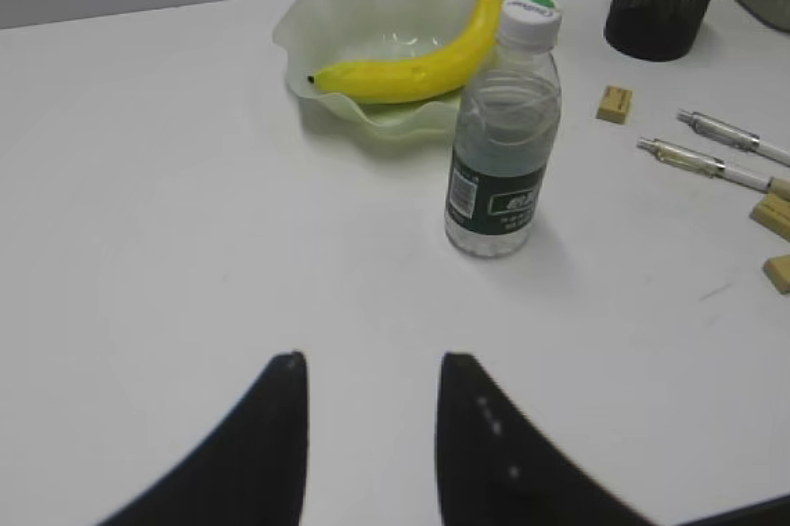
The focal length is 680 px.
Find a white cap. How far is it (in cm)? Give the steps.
Position in the image: (531, 15)
Endpoints: (500, 16), (559, 27)
Span in the image = √((559 − 500)² + (27 − 16)²) = 60 px
Physical span ≈ 3.0 cm
Distance from the camera = focal length × physical span ÷ span in the image = 680 × 3.0 ÷ 60 = 34.0 cm
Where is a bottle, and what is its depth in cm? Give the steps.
Position in the image: (511, 103)
Endpoints: (458, 115), (556, 134)
Span in the image = √((556 − 458)² + (134 − 115)²) = 100 px
Physical span ≈ 5.6 cm
Distance from the camera = focal length × physical span ÷ span in the image = 680 × 5.6 ÷ 100 = 38.1 cm
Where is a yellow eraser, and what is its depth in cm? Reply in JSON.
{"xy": [614, 105], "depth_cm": 54.7}
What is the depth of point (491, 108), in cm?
37.5
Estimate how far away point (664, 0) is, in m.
0.568
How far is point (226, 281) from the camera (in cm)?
44.6
